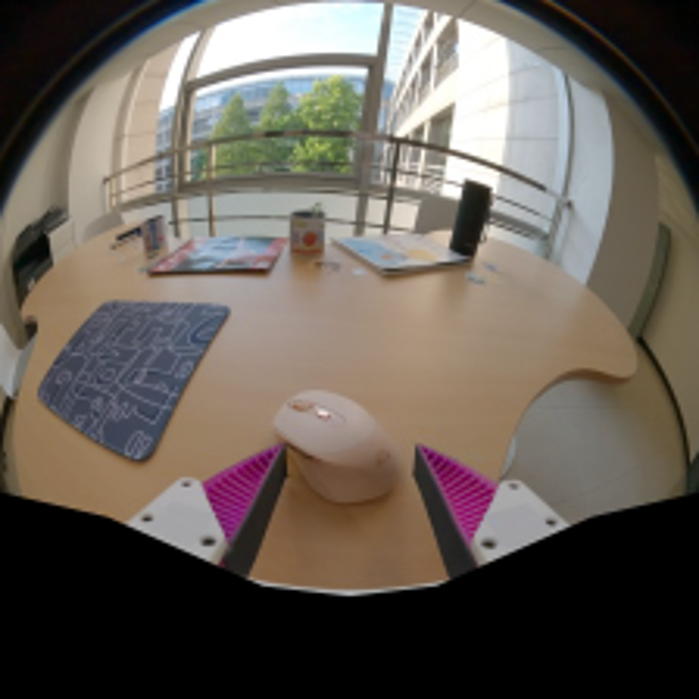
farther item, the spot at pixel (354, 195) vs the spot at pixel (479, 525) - the spot at pixel (354, 195)
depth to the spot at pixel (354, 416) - 0.206 m
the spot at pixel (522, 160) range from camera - 1.736 m
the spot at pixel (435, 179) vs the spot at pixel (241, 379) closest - the spot at pixel (241, 379)
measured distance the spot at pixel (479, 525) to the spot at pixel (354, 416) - 0.140 m
